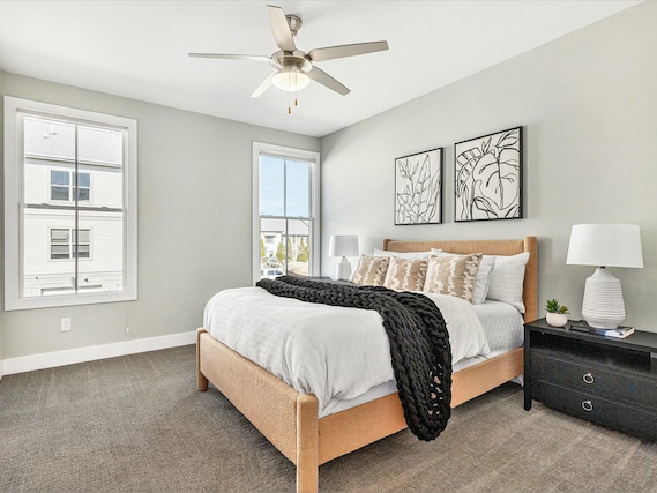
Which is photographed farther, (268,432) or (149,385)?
(149,385)

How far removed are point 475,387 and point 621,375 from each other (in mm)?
811

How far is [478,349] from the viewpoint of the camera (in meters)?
2.47

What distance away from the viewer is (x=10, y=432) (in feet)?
7.26

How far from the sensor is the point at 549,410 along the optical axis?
2.64m

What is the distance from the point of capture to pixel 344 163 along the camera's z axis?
16.4 feet

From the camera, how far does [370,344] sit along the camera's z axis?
1.87 m

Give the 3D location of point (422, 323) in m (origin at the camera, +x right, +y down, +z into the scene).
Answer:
(0.53, 0.44, 2.14)

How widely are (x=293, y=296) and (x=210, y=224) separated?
2.25 m

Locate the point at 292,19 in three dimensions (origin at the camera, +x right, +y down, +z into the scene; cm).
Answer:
(-25, -157, 253)

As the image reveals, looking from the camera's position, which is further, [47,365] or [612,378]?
[47,365]

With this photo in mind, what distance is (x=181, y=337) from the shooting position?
4.18 meters

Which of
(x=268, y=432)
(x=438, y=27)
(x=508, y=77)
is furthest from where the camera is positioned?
(x=508, y=77)

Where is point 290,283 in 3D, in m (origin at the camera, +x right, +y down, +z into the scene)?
(-0.32, 0.31, 3.08)

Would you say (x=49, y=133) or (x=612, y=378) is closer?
(x=612, y=378)

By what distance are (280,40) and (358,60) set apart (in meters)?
1.11

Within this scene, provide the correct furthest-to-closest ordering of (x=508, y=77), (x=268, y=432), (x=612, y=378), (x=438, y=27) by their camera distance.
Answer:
(x=508, y=77) → (x=438, y=27) → (x=612, y=378) → (x=268, y=432)

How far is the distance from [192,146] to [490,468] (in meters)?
4.10

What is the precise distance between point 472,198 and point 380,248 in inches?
50.5

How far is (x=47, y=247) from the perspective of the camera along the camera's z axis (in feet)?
11.4

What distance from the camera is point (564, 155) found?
2894mm

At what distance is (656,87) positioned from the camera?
2.46 m

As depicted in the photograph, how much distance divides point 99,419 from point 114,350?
1520 mm
